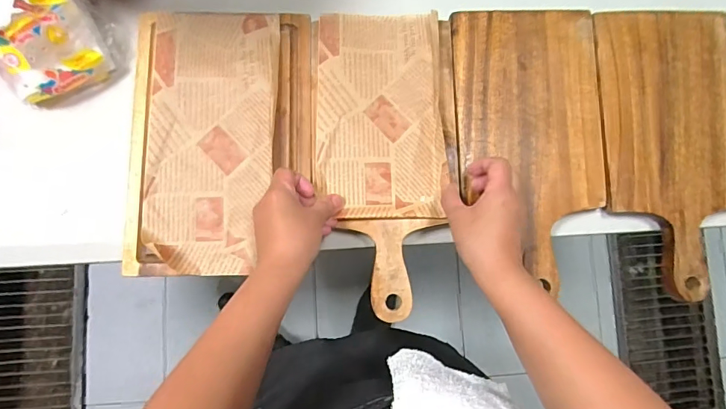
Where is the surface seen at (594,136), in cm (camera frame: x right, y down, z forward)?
(27.5, -8.1, 51.3)

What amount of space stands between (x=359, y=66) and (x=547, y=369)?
37.0 centimetres

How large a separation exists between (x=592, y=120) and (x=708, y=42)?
0.193 meters

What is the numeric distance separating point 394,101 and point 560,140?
0.202 m

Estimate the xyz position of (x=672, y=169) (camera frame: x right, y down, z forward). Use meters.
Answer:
(0.368, -0.042, 0.511)

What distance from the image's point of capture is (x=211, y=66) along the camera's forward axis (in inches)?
20.31

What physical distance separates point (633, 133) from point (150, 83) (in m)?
0.567

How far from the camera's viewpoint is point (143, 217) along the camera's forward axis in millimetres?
485

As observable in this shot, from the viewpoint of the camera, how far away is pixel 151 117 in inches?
19.80

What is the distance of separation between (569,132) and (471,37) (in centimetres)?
16.3

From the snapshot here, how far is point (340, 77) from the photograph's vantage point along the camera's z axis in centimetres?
50.9

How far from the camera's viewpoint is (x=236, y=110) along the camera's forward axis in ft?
1.676

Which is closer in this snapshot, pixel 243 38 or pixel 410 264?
pixel 243 38

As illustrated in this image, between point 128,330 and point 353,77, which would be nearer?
point 353,77

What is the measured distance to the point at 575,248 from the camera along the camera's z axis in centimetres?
131.3

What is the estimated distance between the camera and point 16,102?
1.716ft

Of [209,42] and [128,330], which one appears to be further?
[128,330]

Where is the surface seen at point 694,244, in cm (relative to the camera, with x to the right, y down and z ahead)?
(38.8, 4.6, 50.4)

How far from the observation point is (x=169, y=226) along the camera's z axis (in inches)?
19.12

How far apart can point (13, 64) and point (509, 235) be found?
0.536 metres

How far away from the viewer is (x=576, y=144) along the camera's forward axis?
514 millimetres

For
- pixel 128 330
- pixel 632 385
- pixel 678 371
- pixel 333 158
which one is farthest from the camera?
pixel 678 371

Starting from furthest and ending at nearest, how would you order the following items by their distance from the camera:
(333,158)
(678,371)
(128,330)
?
(678,371) > (128,330) > (333,158)
